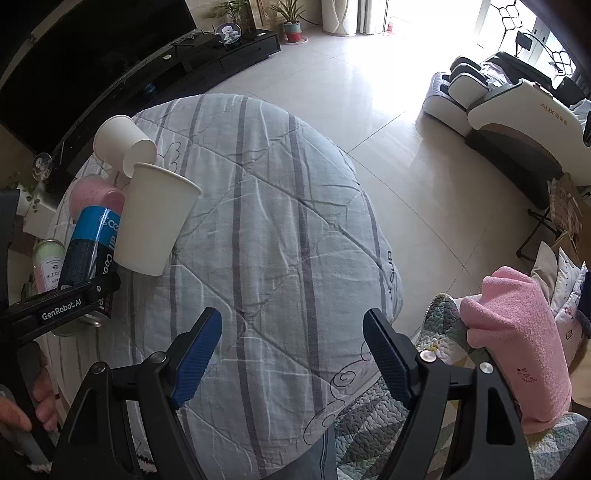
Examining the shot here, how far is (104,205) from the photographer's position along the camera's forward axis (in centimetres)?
18.6

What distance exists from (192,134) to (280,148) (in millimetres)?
125

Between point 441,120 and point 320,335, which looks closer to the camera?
point 320,335

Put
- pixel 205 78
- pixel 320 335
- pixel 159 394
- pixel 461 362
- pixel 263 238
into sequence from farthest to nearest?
pixel 205 78, pixel 461 362, pixel 263 238, pixel 320 335, pixel 159 394

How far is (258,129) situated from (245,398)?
27.1cm

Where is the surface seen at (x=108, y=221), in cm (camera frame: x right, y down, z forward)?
(-19.5, -3.4, 18.3)

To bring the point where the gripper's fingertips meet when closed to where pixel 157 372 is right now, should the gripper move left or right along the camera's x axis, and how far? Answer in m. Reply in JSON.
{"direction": "left", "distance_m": 0.049}

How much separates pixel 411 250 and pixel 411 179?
1.224ft

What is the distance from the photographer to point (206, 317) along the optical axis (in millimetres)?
104

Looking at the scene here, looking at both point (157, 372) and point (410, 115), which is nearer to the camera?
point (157, 372)

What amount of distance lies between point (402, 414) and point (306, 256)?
0.537 metres

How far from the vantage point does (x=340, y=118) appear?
3.664 ft

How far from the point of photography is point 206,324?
0.099m

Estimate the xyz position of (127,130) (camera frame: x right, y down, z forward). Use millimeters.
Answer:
(-203, -152, 197)

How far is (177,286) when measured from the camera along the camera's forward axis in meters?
0.196

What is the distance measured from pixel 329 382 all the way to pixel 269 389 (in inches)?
1.97

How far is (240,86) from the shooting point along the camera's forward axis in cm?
128.5

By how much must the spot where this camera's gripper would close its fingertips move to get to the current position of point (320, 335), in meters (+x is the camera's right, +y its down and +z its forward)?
(0.022, 0.029, 0.042)

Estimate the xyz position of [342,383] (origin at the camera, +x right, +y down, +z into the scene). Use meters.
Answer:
(0.043, 0.109, 0.165)

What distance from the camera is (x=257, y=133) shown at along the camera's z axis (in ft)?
0.748

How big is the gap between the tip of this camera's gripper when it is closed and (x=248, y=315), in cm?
6.6

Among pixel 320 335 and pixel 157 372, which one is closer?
pixel 157 372

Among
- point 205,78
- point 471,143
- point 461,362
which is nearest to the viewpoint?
point 461,362

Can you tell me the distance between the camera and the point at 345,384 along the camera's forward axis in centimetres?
16.6

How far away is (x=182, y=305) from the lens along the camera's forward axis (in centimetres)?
19.1

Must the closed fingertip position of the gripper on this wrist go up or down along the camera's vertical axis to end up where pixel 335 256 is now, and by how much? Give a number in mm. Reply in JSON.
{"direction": "up", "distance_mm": 34}

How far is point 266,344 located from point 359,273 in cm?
9.7
